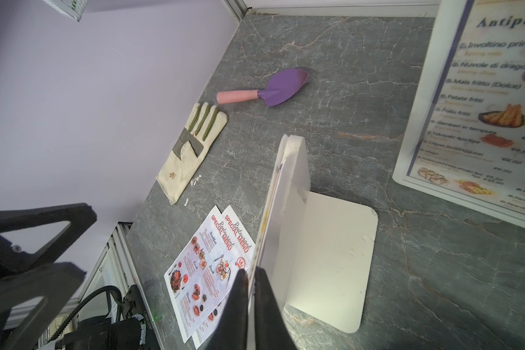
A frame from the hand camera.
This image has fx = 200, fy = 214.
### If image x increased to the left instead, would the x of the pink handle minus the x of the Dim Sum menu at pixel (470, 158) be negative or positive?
positive

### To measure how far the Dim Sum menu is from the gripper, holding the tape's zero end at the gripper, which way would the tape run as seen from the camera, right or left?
right

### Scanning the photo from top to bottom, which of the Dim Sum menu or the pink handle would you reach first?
the pink handle

